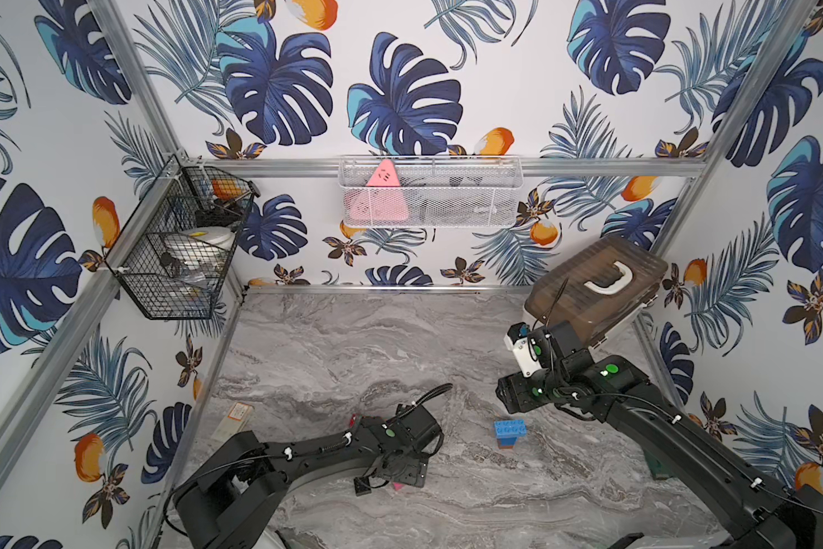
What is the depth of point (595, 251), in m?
1.041
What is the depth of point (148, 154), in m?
0.867
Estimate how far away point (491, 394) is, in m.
1.021
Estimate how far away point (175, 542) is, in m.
0.814
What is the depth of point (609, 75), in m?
0.818
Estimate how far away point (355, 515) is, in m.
0.843
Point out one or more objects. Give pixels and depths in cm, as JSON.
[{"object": "black wire basket", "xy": [173, 259], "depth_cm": 83.8}, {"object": "white wire shelf basket", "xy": [429, 190], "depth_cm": 103.8}, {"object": "pink triangle object", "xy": [383, 196], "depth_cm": 93.8}, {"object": "white object in basket", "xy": [202, 252], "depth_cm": 82.5}]
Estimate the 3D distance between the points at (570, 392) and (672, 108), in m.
0.704
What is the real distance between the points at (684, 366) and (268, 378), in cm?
105.6
